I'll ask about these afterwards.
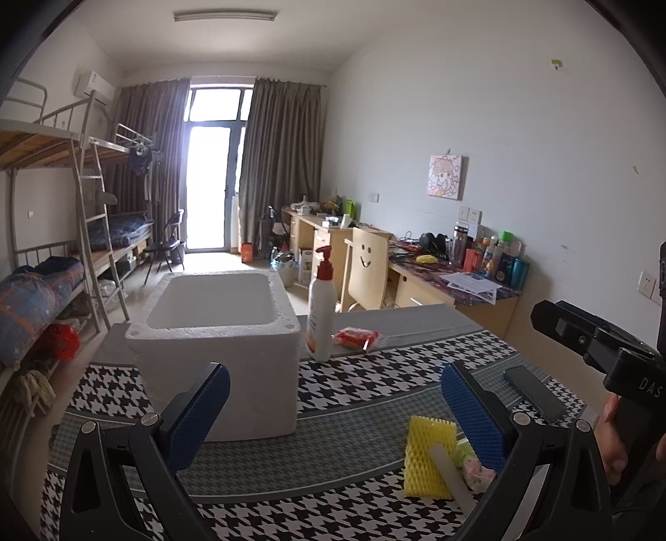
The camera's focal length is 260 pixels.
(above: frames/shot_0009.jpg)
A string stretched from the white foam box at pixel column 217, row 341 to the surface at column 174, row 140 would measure 380.2 cm.
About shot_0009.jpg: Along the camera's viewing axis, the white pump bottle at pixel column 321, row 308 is 40.6 cm out.
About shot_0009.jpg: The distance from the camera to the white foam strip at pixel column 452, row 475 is 21.2 cm.
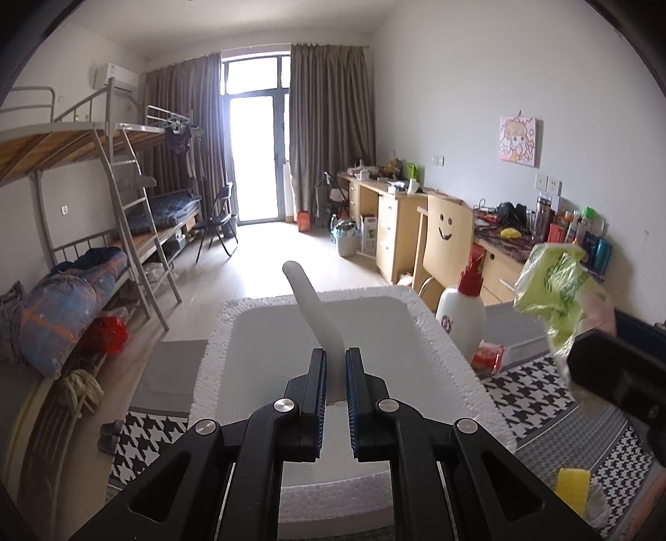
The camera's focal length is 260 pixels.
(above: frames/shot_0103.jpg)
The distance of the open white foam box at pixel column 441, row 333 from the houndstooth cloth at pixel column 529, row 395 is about 26.7 cm.
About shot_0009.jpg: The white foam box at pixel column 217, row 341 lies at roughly 20.1 cm from the camera.
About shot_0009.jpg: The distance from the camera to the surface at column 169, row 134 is 249.6 cm.
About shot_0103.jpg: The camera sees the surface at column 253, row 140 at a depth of 301.1 cm.
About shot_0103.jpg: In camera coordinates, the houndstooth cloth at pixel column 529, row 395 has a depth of 27.5 cm.
